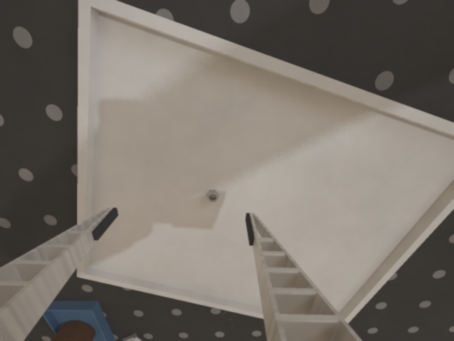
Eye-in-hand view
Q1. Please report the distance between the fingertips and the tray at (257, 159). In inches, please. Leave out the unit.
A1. 2.9

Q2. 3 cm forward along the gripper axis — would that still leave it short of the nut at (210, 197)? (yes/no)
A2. Yes.

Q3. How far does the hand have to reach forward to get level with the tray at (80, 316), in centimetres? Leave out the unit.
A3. 5.0

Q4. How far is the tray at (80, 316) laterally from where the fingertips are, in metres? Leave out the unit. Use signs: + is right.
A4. -0.158

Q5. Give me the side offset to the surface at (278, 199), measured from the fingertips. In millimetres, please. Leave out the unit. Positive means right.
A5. +76

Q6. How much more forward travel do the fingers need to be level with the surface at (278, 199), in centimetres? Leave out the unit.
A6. 4.3

